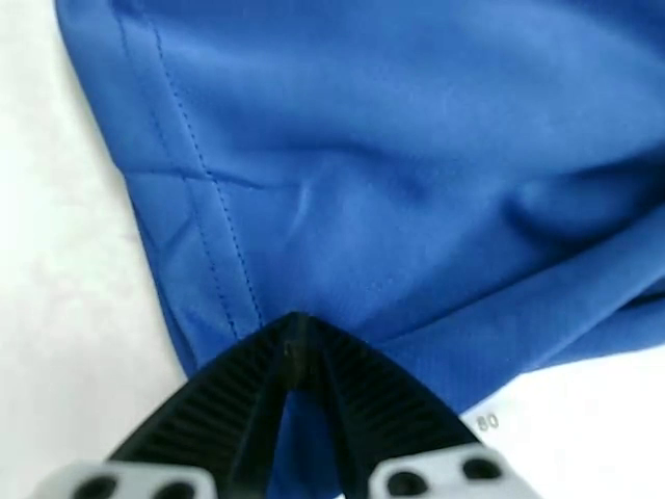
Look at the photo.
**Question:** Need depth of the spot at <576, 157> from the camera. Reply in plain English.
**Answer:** The distance from the camera to the spot at <576, 157> is 12.0 cm.

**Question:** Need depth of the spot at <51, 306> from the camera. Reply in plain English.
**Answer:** The distance from the camera to the spot at <51, 306> is 13.5 cm.

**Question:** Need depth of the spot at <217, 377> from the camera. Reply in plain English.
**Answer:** The distance from the camera to the spot at <217, 377> is 9.7 cm.

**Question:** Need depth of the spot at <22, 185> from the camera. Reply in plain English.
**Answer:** The distance from the camera to the spot at <22, 185> is 13.0 cm.

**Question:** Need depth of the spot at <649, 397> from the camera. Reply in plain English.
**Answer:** The distance from the camera to the spot at <649, 397> is 12.3 cm.

